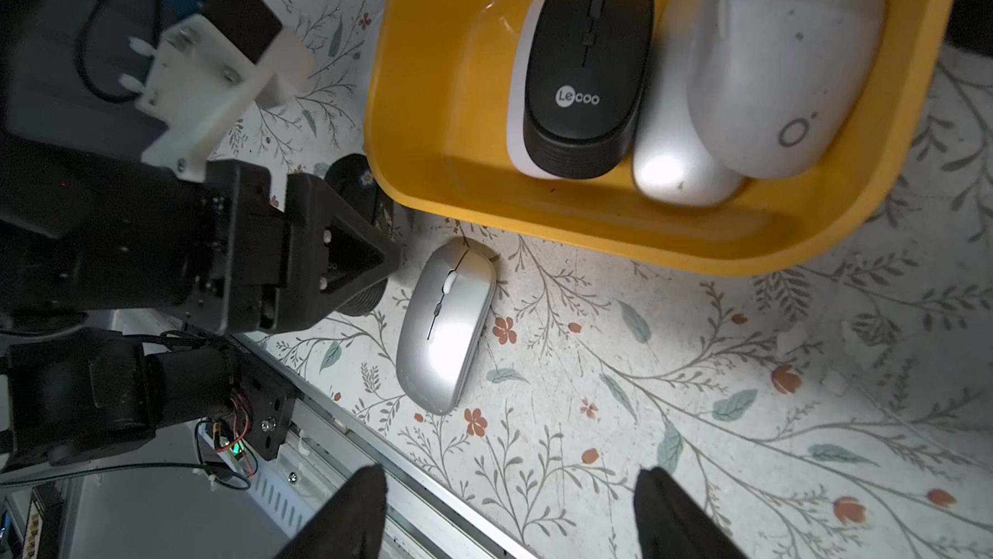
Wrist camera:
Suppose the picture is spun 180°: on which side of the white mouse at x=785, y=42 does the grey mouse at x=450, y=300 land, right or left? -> Right
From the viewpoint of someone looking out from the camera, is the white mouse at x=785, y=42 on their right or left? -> Right
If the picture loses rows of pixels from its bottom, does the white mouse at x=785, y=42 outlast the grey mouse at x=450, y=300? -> Yes
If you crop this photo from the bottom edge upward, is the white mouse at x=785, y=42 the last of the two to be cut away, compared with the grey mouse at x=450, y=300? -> Yes
